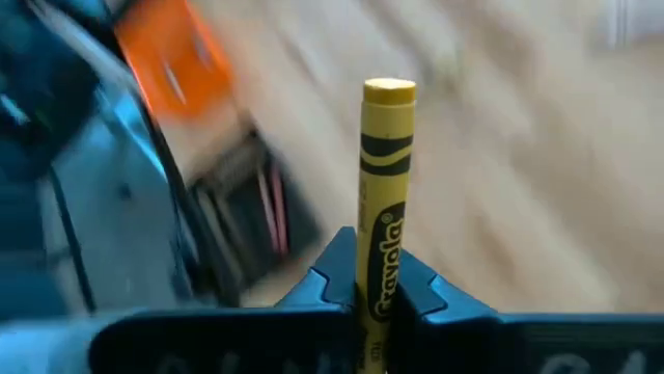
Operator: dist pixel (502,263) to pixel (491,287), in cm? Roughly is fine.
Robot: Around 2cm
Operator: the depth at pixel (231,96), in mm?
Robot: Around 434mm
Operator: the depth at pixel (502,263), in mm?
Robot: Around 285mm
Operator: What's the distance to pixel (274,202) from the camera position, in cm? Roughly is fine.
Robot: Around 38cm
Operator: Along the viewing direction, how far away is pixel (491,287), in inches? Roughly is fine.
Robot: Around 11in
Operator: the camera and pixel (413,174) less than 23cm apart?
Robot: No
